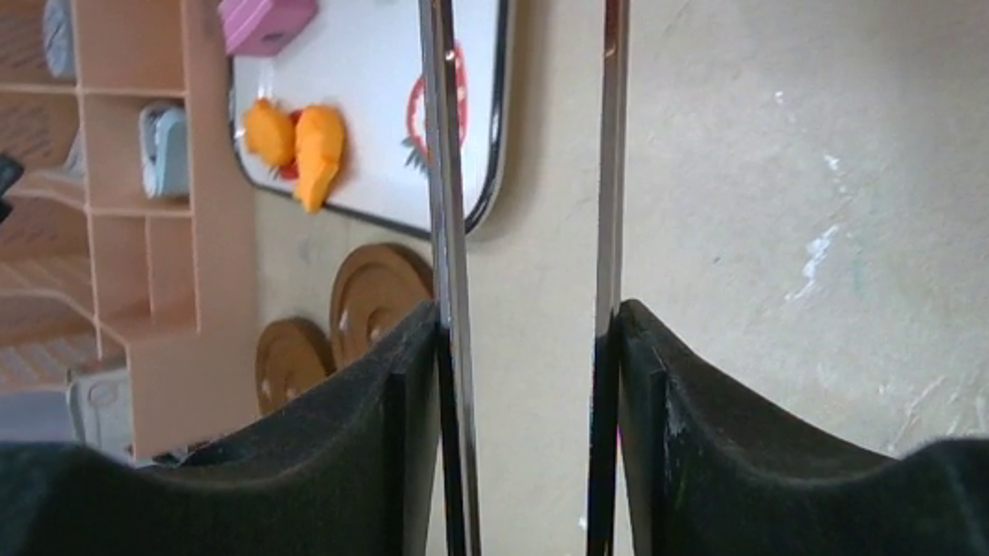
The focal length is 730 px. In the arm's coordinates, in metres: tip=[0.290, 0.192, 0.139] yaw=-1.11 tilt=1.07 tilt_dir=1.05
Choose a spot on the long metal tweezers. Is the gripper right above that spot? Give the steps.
Long metal tweezers: pixel (606, 424)
Where the gripper would land: (807, 261)
Gap right in the image: about 0.027 m, after correcting for the viewing angle (in raw pixels, the point is left of the landing spot)
Gap up in the image: about -0.016 m
Image right, in the arm's axes = (cos(yaw), sin(yaw)) = (cos(-1.11), sin(-1.11)) = (0.445, -0.896)
Image up, in the arm's axes = (-sin(yaw), cos(yaw)) = (0.896, 0.445)
Move = gap right * image right + gap up * image up = 0.027 * (0.445, -0.896) + (-0.016) * (0.896, 0.445) = (-0.002, -0.031) m
New position = tip + move = (0.290, 0.192) + (-0.002, -0.031) = (0.288, 0.161) m
Distance to move = sqrt((-0.002)^2 + (-0.031)^2) = 0.031 m
Lined up (within 0.02 m)? 0.031 >= 0.02, so no
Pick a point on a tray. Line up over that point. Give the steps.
Tray: pixel (356, 58)
Where the gripper would land: (807, 261)
Gap right in the image: about -0.252 m
Gap up in the image: about 0.094 m
Image right, in the arm's axes = (cos(yaw), sin(yaw)) = (cos(-1.11), sin(-1.11)) = (0.445, -0.896)
Image up, in the arm's axes = (-sin(yaw), cos(yaw)) = (0.896, 0.445)
Move = gap right * image right + gap up * image up = -0.252 * (0.445, -0.896) + 0.094 * (0.896, 0.445) = (-0.028, 0.268) m
New position = tip + move = (0.290, 0.192) + (-0.028, 0.268) = (0.262, 0.460) m
Distance to move = sqrt((-0.028)^2 + 0.268^2) = 0.269 m
Lined up to begin with (within 0.02 m)? 0.269 >= 0.02, so no
